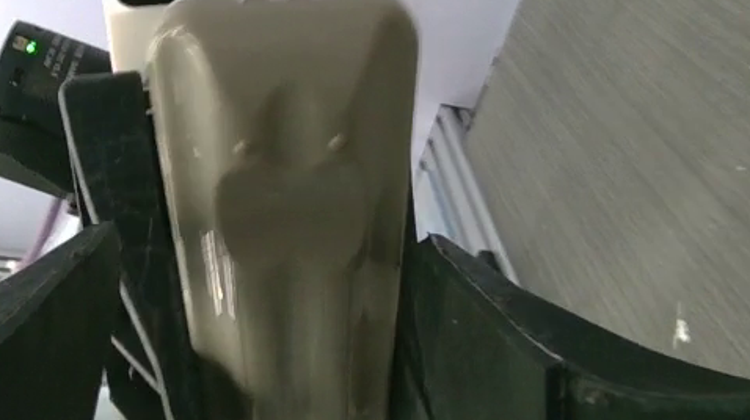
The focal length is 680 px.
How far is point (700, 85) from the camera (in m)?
0.334
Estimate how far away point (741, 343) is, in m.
0.287
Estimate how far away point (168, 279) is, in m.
0.167
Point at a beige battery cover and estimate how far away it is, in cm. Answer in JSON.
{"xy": [281, 66], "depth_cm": 12.1}
